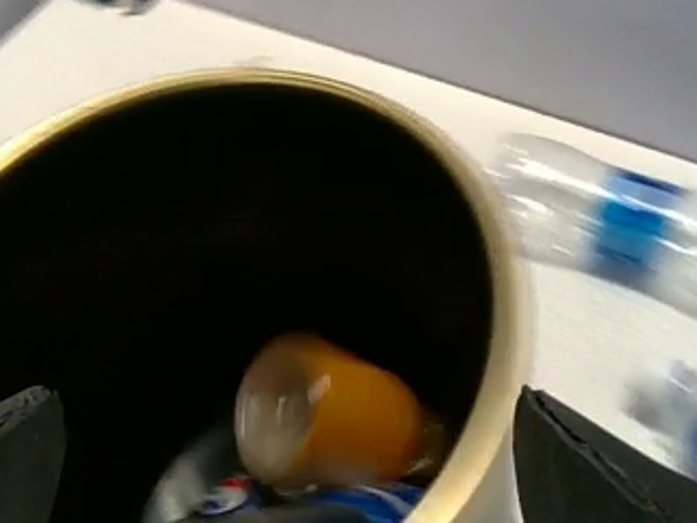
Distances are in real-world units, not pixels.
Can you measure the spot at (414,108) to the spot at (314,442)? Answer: ~38.5 cm.
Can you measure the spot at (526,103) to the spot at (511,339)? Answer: ~46.7 cm.
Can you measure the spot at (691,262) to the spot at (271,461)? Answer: ~32.5 cm.
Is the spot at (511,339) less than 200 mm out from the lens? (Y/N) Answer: N.
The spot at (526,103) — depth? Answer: ~67.5 cm.
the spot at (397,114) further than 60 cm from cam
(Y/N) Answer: N.
